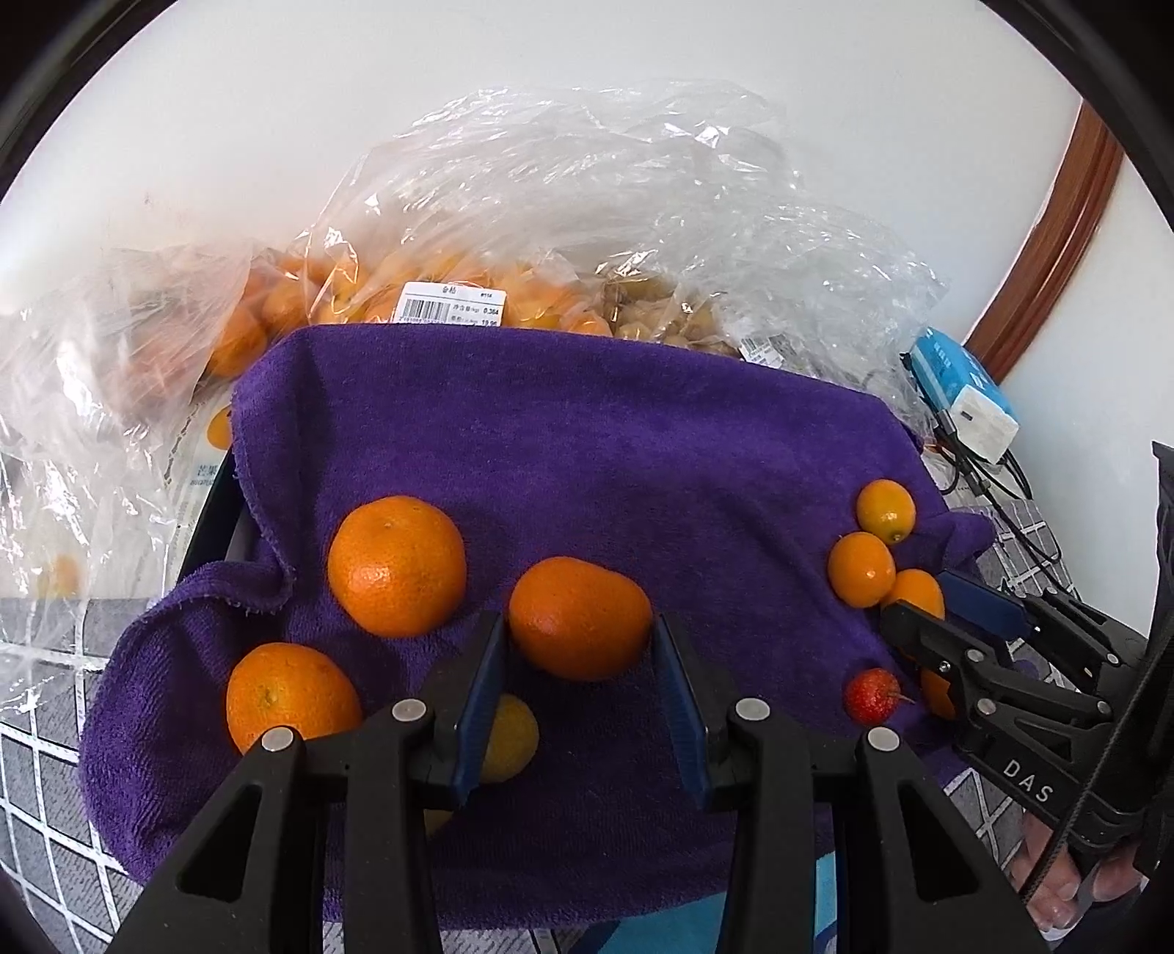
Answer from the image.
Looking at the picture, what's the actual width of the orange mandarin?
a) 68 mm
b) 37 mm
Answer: b
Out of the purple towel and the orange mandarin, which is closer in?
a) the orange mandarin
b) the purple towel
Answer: a
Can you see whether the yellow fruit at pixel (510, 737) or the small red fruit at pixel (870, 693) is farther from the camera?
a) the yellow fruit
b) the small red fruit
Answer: b
